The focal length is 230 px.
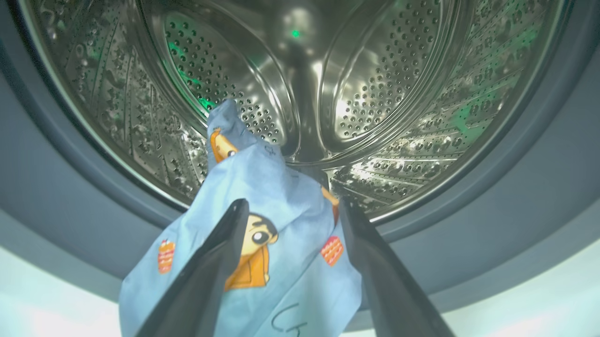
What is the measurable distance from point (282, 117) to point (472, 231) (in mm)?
315

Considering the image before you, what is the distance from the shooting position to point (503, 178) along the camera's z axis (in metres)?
0.15

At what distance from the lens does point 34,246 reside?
3.92 inches

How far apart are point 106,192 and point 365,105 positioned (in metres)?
0.36

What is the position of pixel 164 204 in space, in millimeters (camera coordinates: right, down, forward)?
(-106, 33, 186)

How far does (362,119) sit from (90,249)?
381 millimetres

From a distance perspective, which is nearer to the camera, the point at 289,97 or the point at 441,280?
the point at 441,280

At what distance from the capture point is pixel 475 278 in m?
0.13

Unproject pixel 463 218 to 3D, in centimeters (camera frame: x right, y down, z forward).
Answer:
(11.7, 3.9, 16.1)

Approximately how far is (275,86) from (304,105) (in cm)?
5.6

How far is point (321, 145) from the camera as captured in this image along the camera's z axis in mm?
432

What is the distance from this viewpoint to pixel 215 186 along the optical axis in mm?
125

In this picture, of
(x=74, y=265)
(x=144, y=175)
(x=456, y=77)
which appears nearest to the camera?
(x=74, y=265)

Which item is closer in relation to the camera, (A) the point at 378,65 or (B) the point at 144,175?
(B) the point at 144,175

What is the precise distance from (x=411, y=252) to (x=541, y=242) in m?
0.07

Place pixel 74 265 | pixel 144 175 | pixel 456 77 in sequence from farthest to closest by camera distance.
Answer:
pixel 456 77 → pixel 144 175 → pixel 74 265

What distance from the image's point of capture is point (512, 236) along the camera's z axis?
0.13 m

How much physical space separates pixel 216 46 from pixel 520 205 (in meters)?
0.38

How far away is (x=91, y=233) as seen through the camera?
12.7 cm

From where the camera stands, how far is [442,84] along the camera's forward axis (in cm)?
32.7

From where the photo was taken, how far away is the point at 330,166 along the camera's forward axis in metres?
0.44

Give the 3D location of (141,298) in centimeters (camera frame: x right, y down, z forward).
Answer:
(-7.8, 6.9, 11.6)
